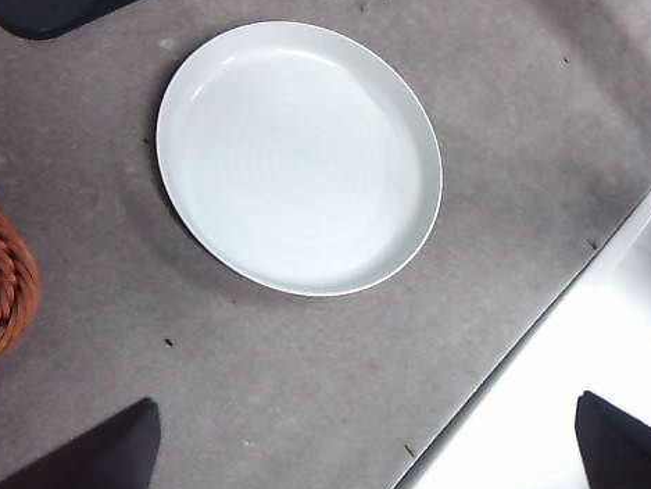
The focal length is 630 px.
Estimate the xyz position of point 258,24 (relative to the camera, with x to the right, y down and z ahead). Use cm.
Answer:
(-4.3, -14.5, 42.4)

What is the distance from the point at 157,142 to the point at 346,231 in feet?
0.417

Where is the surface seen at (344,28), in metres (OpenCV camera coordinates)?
(0.015, -0.157, 0.465)

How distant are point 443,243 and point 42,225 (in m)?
0.250

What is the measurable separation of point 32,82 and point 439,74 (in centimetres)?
27.6

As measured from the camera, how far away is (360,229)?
416mm

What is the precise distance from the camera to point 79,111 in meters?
0.387

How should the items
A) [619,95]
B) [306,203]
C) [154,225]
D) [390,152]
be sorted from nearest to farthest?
1. [154,225]
2. [306,203]
3. [390,152]
4. [619,95]

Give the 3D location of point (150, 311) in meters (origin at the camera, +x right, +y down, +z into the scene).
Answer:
(-0.099, 0.038, 0.365)

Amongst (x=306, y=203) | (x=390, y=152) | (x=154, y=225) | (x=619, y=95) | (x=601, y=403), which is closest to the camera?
(x=601, y=403)

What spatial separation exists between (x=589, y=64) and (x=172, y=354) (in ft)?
1.369

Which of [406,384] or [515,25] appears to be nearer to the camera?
[406,384]

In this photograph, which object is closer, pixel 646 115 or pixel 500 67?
pixel 500 67

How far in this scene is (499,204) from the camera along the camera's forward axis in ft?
1.515

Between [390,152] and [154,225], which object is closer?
[154,225]

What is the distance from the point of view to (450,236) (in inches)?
17.35

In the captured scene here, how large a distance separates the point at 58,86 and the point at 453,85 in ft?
0.894

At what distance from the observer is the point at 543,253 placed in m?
0.461

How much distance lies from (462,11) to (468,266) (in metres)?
0.214

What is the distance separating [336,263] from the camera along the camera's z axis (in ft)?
1.325

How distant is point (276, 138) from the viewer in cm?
41.7

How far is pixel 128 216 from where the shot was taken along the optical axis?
0.377 metres

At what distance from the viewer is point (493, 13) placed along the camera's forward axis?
1.693 ft
